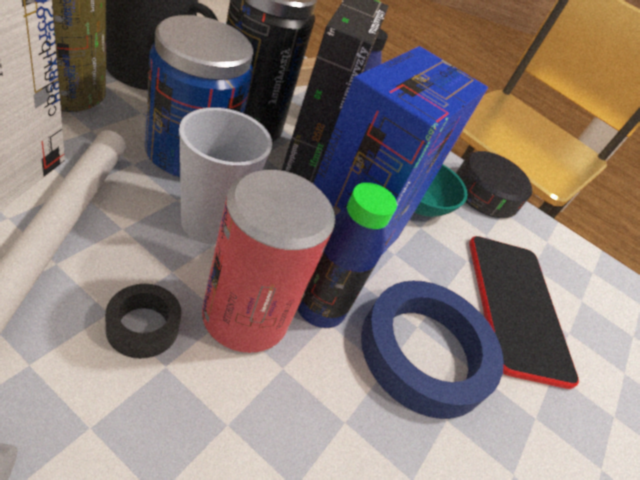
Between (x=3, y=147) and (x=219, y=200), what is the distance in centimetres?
15.4

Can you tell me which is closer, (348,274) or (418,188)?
(348,274)

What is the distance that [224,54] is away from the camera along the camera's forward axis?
394 mm

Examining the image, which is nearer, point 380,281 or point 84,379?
point 84,379

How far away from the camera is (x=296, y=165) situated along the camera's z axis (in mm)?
462

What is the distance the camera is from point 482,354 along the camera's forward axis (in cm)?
39.2

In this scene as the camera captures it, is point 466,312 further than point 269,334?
Yes

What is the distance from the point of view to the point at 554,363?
0.429m

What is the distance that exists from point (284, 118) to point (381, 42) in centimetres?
12.4

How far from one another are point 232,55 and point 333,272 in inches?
7.60

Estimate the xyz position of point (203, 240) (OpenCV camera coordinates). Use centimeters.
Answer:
(-9.7, 0.0, 41.3)

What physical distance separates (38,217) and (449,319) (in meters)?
0.330

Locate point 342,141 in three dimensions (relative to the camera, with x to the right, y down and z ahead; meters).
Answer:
(0.016, -0.070, 0.352)

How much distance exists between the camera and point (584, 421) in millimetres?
407

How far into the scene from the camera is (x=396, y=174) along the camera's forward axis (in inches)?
13.36

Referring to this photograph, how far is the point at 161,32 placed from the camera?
1.274 feet

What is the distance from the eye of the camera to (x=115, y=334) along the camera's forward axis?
1.045 ft
